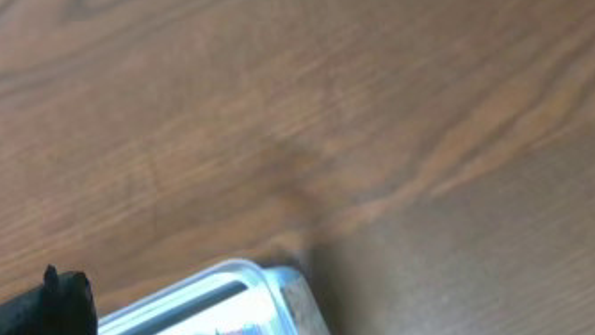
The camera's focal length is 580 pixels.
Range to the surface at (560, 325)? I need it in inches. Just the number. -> 13.5
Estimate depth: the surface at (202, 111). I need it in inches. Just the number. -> 16.8
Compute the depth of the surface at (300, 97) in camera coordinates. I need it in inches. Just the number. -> 15.9
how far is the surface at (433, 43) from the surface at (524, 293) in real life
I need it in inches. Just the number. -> 6.7
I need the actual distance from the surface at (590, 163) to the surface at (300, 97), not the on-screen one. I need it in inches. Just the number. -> 7.8
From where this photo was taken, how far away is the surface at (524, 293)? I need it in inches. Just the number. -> 13.8
